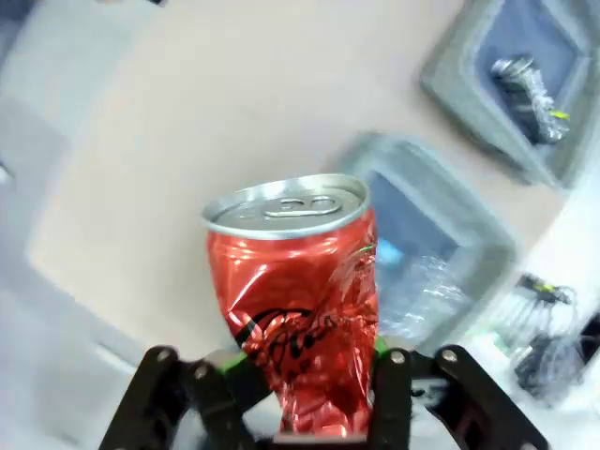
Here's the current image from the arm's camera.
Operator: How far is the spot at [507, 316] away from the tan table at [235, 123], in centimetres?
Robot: 63.6 centimetres
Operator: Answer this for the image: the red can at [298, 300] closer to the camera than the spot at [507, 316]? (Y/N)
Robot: Y
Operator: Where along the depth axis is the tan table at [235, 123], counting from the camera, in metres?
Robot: 0.338 metres
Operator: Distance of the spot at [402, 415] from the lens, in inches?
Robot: 3.2 inches
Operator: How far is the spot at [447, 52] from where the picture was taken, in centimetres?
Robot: 29.3 centimetres
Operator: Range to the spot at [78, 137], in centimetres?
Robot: 31.9 centimetres
